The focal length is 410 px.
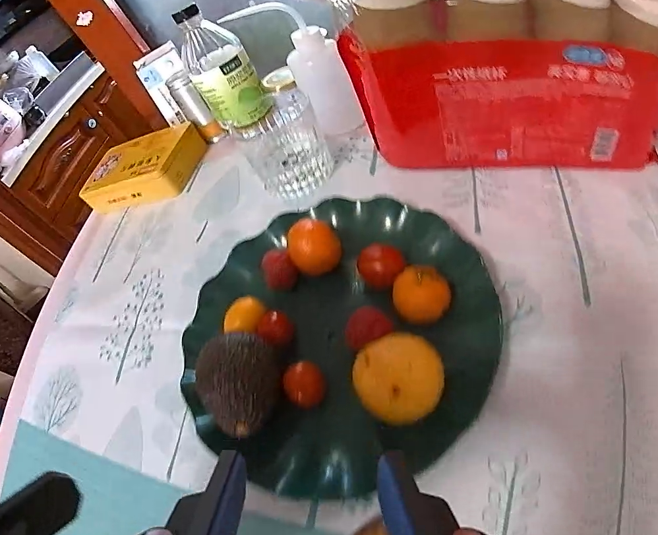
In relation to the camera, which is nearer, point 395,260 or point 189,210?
point 395,260

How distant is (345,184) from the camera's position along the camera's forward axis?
400mm

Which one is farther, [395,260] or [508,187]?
[508,187]

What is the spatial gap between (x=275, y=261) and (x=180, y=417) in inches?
5.97

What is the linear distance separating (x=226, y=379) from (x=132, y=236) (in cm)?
31.9

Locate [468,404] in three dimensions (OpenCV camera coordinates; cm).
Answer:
(8.6, 7.9, 22.3)

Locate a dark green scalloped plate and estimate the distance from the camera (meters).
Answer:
[343, 477], 0.222 meters

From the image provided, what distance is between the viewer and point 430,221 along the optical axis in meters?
0.307

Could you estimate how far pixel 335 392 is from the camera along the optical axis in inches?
10.61

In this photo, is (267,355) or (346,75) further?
(346,75)

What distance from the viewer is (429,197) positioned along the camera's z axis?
358mm

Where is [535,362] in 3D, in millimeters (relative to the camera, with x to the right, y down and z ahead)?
(143, 59, 245)

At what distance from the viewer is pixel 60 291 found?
476 mm

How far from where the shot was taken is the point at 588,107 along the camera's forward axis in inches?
10.37

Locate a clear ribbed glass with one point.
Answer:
[293,157]

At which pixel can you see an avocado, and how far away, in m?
[239,388], 0.240 m

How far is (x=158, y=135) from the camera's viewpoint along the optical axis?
51.3 centimetres

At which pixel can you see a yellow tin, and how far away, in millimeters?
(145, 167), 470 millimeters

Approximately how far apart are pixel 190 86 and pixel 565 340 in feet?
1.633

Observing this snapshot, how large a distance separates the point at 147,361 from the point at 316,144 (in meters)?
0.263

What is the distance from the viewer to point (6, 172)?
96.3 centimetres
